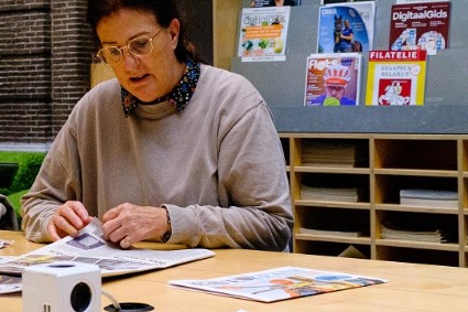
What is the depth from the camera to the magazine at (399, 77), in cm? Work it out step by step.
Edges: (366, 77), (425, 77)
Real size across the line of sight ≈ 29.9 cm
Size in pixels = 425 - 366 = 59 px
Focal length ≈ 880 px
Distance from the camera = focal length * real size / size in pixels = 880 * 29.9 / 59 = 446.0 cm
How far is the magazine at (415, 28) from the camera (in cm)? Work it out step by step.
Edges: (389, 28), (449, 28)
Real size across the line of sight ≈ 30.4 cm
Size in pixels = 449 - 389 = 60 px
Distance from the camera = focal length * real size / size in pixels = 880 * 30.4 / 60 = 445.9 cm
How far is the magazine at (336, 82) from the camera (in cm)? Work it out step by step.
Edges: (305, 79), (360, 79)
Real size across the line of sight ≈ 29.0 cm
Size in pixels = 360 - 305 = 55 px
Distance from the camera = focal length * real size / size in pixels = 880 * 29.0 / 55 = 464.0 cm
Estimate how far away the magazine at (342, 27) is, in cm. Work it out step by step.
Edges: (317, 28), (374, 28)
Real size across the line of sight ≈ 30.3 cm
Size in pixels = 374 - 317 = 57 px
Distance from the camera = focal length * real size / size in pixels = 880 * 30.3 / 57 = 467.8 cm
